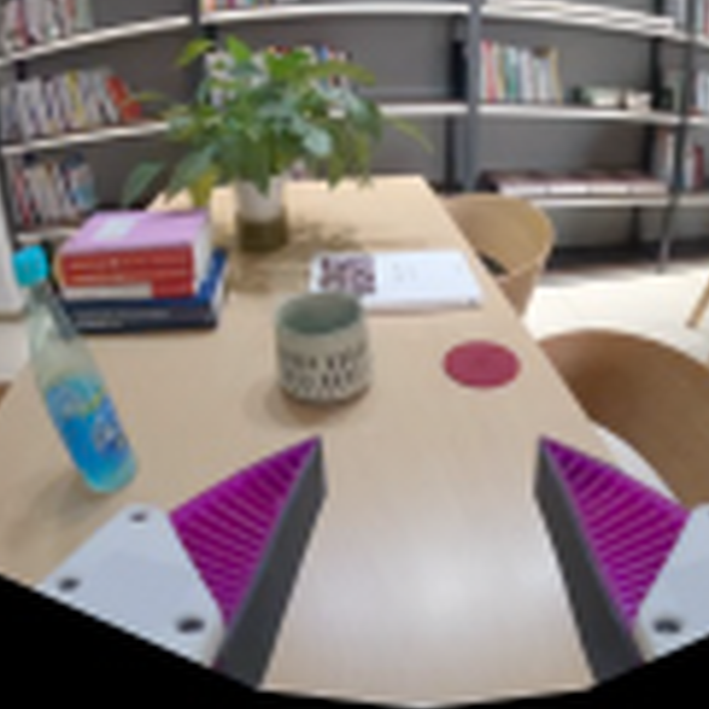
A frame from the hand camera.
Find a potted green plant. Give the pixel, then the depth in cm. <278, 125>, 67.9 cm
Please report the distance between the lens and pixel <377, 430>. I need it in cm. Just the number. 50.9
How far into the scene is pixel <448, 43>, counting from the camera in cm? Just the number. 190.6
How far away does the wooden chair located at <676, 407> sit from the point where this was shot in cm? Just the number. 58.2
What's the 3D distance pixel <418, 418> to the light wooden table located at <424, 471> in cm? Just the number. 7.2
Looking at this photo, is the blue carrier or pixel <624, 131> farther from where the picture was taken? Not in this picture.
Find the pale patterned cup. Give the pixel, then the depth in cm. <325, 342>, 49.5 cm
